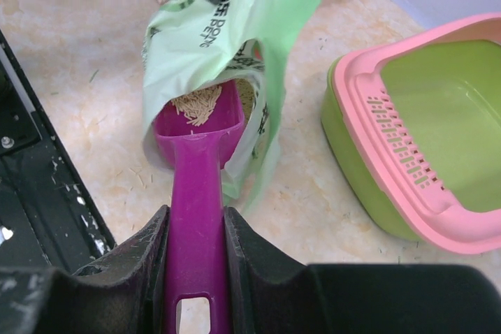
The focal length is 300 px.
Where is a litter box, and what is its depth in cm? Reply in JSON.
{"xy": [413, 108], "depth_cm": 49.6}
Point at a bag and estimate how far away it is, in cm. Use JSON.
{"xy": [214, 43], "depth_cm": 20.0}
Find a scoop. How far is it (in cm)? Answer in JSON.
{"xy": [197, 151], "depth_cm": 15.3}
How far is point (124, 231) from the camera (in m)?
0.35
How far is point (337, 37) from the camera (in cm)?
55.4
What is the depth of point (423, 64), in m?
0.48
